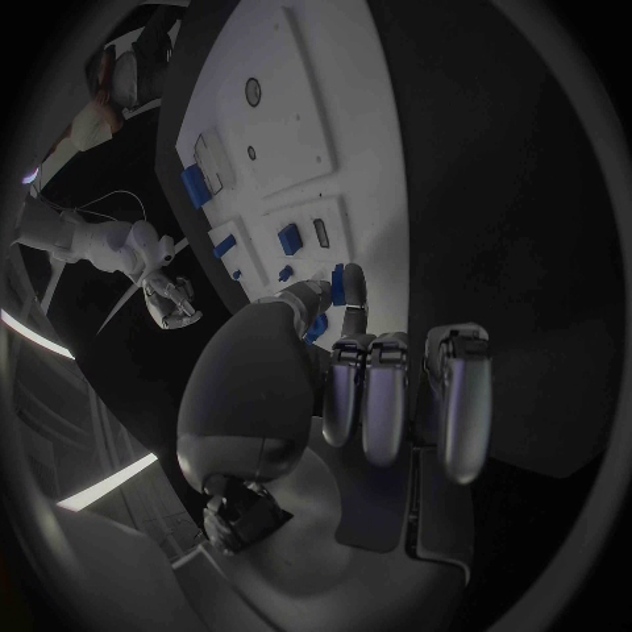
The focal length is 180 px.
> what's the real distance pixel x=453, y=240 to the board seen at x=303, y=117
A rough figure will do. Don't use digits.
Thirteen centimetres
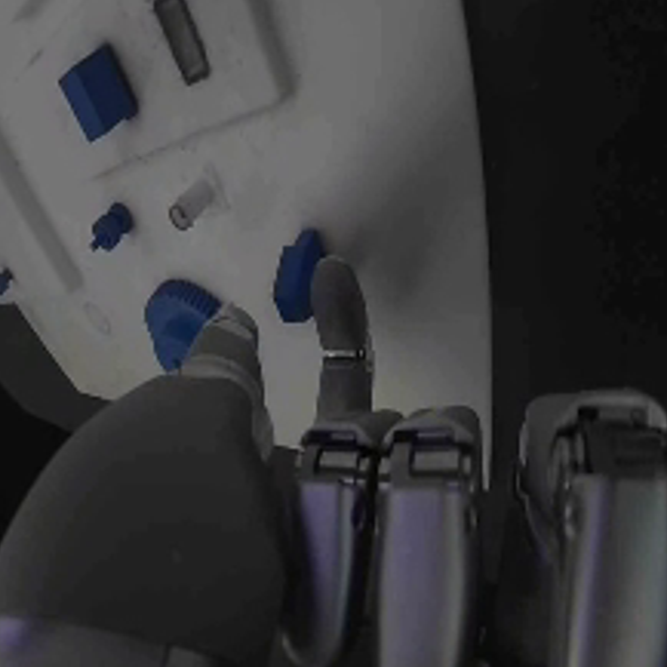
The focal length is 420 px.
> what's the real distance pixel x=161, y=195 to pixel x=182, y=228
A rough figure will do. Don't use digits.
Three centimetres
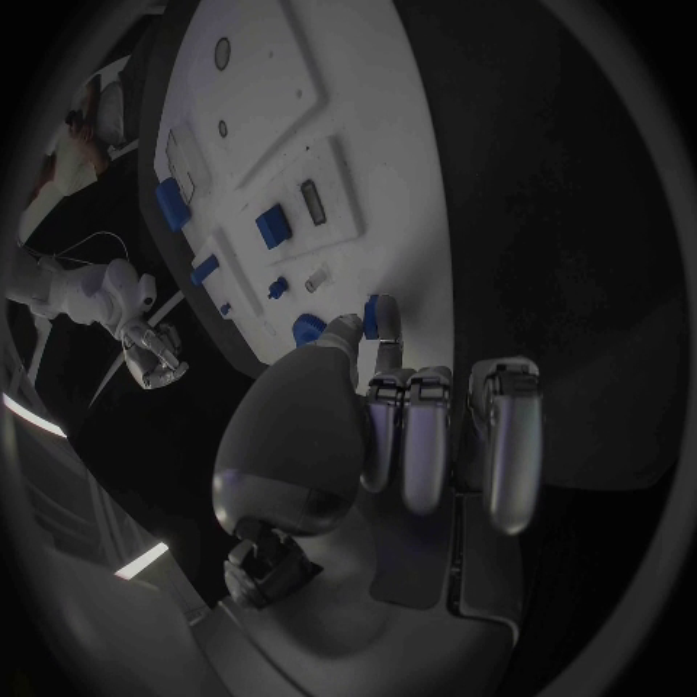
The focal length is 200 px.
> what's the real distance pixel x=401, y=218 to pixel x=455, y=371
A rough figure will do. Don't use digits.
Eleven centimetres
